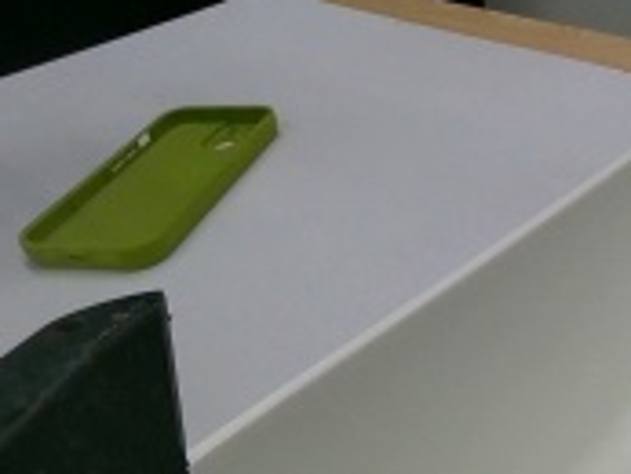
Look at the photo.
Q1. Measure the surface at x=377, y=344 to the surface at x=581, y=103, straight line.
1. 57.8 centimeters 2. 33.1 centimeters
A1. 2

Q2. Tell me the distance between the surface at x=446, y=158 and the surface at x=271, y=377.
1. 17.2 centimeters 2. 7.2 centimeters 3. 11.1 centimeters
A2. 1

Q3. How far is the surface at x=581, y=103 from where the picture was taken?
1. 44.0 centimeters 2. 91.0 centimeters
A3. 1

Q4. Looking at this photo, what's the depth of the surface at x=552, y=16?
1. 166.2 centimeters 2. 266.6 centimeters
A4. 1

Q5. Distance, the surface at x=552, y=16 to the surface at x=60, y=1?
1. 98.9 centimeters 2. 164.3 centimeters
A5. 1

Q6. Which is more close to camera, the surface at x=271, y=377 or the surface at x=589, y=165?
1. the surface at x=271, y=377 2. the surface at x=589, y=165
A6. 1

